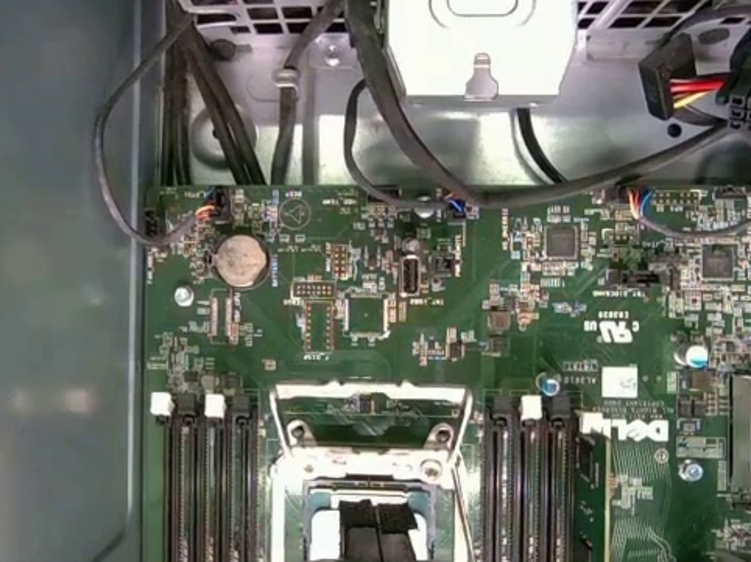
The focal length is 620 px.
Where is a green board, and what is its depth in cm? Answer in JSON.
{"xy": [567, 293], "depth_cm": 23.4}
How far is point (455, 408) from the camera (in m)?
0.237
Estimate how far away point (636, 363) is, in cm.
23.2
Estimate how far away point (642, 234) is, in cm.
23.3
